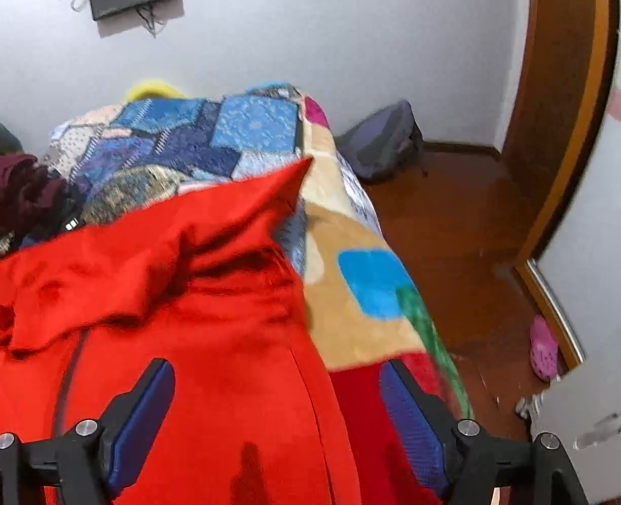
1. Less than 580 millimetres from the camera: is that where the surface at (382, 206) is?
No
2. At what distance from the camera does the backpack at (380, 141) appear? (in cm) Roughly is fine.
136 centimetres
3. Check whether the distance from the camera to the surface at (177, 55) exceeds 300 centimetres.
No
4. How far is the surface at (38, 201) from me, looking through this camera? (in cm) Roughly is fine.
35 centimetres
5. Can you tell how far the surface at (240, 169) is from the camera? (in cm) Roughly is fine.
58 centimetres
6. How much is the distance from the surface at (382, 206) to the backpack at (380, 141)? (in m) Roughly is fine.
0.31 metres
